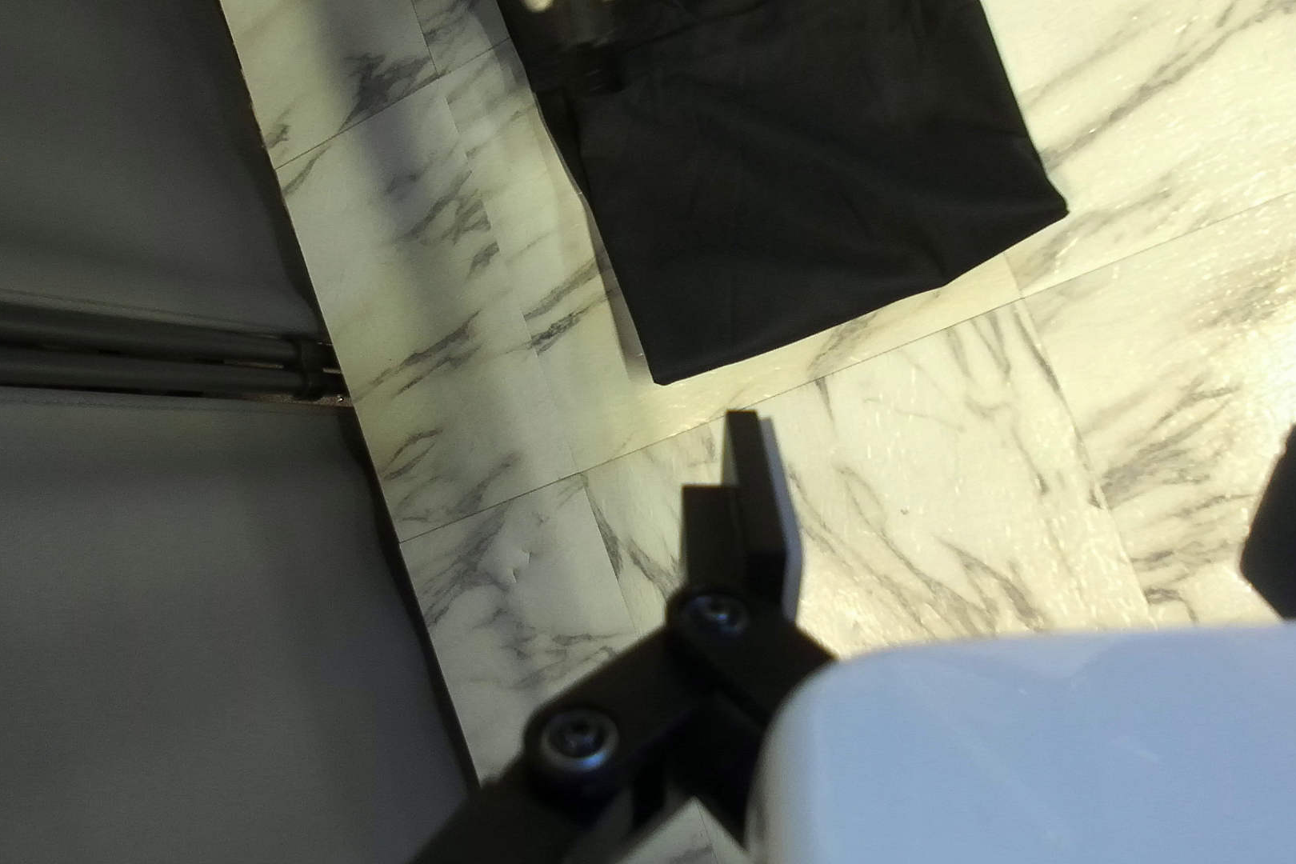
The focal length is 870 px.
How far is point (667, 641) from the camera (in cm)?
10.1
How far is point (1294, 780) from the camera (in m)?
0.064
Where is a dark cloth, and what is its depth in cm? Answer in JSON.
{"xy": [810, 163], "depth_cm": 54.9}
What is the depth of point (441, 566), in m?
0.642
